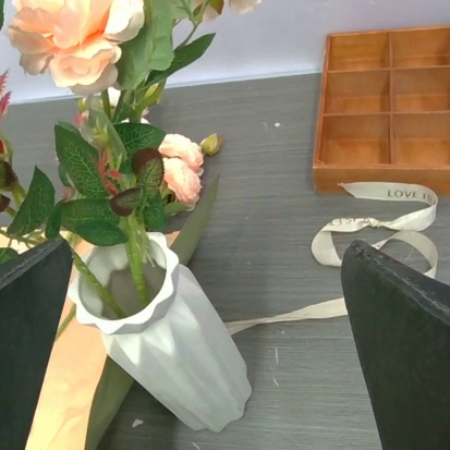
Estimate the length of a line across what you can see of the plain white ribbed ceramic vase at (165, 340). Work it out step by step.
Real span ≈ 7.1 cm
Edge pixels: (125, 371), (212, 306)
Span in pixels = √((212 - 125)² + (371 - 306)²) = 109 px
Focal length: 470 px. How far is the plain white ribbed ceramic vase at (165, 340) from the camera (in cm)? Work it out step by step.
Distance = focal length · real span / span in pixels = 470 · 7.1 / 109 = 30.6 cm
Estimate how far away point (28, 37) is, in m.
0.206
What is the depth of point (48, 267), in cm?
13.2
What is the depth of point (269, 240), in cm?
55.7
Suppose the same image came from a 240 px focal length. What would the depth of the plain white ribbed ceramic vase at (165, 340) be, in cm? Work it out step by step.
Distance = focal length · real span / span in pixels = 240 · 7.1 / 109 = 15.6 cm
